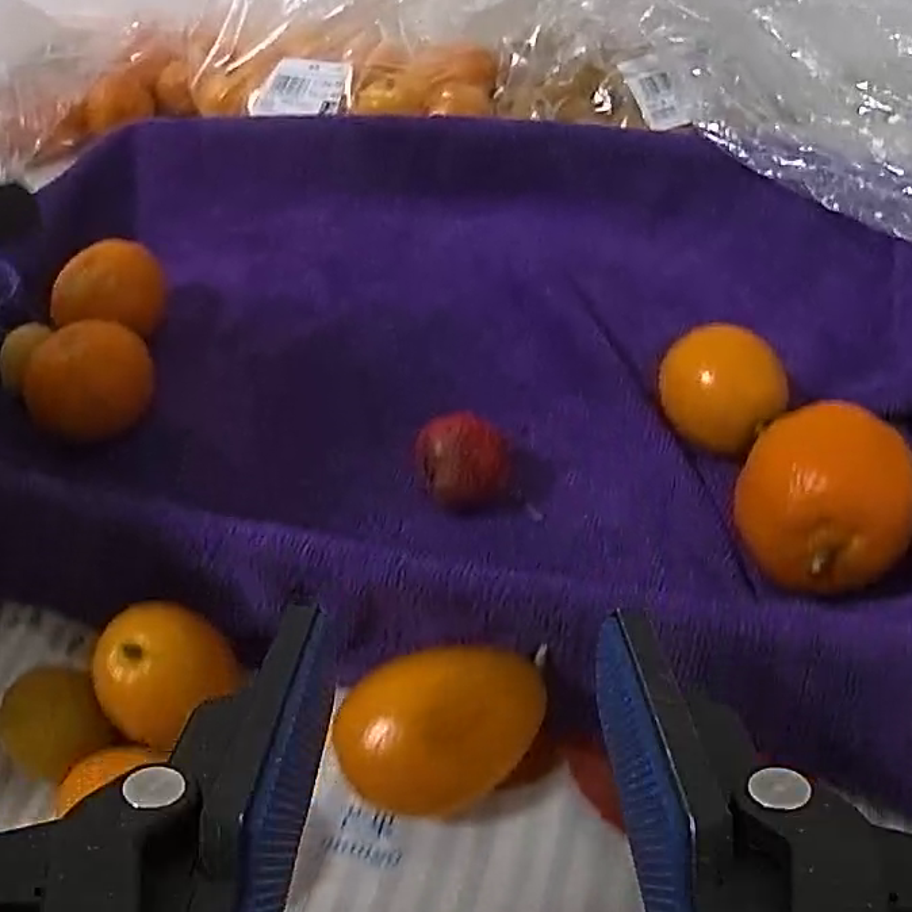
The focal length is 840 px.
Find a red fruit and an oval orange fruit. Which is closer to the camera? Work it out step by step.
Red fruit: at (460, 459), depth ≈ 19.8 cm
Oval orange fruit: at (440, 725), depth ≈ 14.2 cm
Compare the depths: 14.2 < 19.8
Answer: oval orange fruit
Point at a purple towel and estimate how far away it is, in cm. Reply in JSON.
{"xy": [397, 256], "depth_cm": 30.0}
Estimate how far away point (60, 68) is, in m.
0.387
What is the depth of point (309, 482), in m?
0.218
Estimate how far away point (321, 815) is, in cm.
15.6
